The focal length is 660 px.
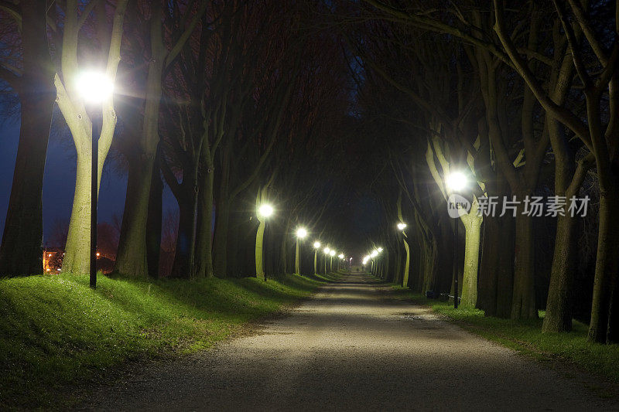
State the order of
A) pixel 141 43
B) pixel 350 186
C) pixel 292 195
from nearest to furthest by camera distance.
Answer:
pixel 141 43 → pixel 292 195 → pixel 350 186

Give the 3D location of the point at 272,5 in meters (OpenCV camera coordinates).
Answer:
(-1.42, -7.79, 25.55)

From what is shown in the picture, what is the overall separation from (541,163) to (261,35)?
12.2m

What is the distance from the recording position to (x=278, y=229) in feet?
162

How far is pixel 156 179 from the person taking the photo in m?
23.2

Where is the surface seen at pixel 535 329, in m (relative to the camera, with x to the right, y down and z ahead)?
(5.81, 3.19, 16.98)

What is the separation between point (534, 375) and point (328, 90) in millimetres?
26825

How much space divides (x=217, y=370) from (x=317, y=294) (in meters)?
32.8

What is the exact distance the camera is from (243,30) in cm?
2561

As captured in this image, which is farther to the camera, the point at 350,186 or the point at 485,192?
the point at 350,186

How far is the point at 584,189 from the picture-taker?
22625 millimetres

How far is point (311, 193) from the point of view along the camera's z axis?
50.5 meters

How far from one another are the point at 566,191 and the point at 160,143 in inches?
590

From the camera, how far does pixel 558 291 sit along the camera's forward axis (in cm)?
1565

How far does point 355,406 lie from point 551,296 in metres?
9.46

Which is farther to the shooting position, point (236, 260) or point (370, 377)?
point (236, 260)

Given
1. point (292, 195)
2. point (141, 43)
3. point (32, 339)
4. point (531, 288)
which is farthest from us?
point (292, 195)

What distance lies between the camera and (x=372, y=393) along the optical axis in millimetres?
8859

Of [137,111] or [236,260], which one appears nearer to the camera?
[137,111]

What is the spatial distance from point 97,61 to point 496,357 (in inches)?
689

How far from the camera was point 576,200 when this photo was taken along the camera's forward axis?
15.2m

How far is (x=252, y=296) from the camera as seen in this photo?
94.6 feet

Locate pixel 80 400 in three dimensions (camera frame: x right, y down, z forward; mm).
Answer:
(-2823, 2398, 8141)
